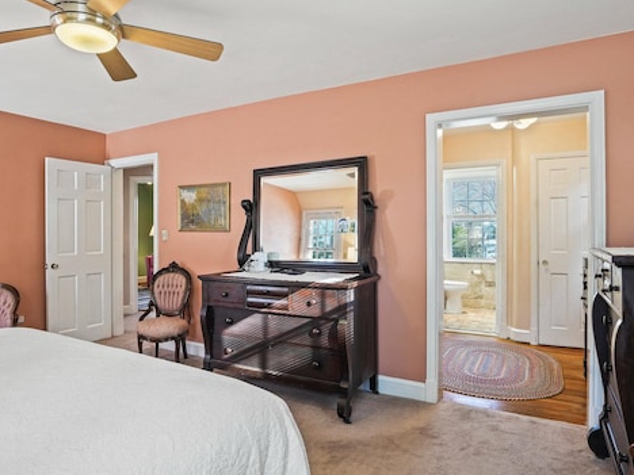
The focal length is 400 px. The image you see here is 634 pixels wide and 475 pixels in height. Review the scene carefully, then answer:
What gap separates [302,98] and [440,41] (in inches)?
50.4

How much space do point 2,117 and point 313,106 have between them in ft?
10.2

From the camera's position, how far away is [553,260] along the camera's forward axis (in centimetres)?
463

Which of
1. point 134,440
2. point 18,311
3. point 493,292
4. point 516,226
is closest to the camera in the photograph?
point 134,440

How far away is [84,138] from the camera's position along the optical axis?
14.7 ft

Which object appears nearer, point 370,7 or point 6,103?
point 370,7

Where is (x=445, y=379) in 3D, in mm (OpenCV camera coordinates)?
(1116, 1256, 3579)

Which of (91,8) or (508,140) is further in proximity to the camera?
(508,140)

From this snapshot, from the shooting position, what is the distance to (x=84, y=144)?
449 cm

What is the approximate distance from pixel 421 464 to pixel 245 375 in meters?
1.57

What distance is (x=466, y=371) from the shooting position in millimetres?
3794

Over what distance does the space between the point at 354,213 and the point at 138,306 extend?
498 cm

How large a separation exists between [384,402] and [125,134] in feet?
13.2

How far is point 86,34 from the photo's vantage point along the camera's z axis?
184 cm

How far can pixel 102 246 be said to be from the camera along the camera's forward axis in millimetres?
4473

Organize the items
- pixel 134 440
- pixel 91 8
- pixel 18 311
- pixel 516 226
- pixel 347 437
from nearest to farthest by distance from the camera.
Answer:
1. pixel 134 440
2. pixel 91 8
3. pixel 347 437
4. pixel 18 311
5. pixel 516 226

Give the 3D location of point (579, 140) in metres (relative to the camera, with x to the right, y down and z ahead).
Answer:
(2.83, -1.06, 4.57)

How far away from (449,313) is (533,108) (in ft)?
12.6

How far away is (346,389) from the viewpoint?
8.88ft

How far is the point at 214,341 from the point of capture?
3.21m

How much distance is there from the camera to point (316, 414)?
9.24 ft

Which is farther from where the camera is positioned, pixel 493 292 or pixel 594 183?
pixel 493 292

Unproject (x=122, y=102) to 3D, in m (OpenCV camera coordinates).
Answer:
(-1.83, -1.27, 3.63)
